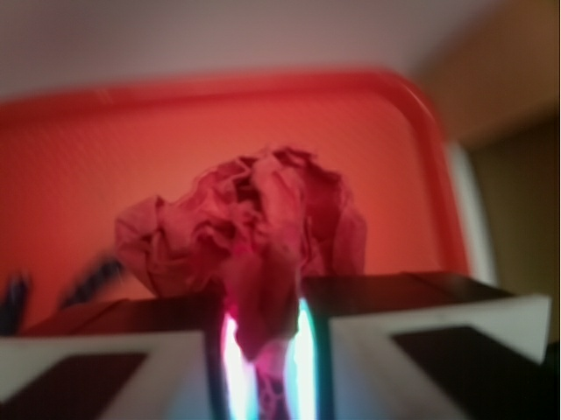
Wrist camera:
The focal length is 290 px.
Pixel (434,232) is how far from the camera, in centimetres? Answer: I'd estimate 24.7 cm.
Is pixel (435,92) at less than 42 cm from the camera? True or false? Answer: True.
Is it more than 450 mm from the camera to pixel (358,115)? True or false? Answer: False.
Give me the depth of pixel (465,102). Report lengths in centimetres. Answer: Looks like 21.2 cm.
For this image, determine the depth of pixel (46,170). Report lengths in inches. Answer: It's roughly 8.1 in from the lens.
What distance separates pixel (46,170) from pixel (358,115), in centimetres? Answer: Estimated: 25.7 cm.
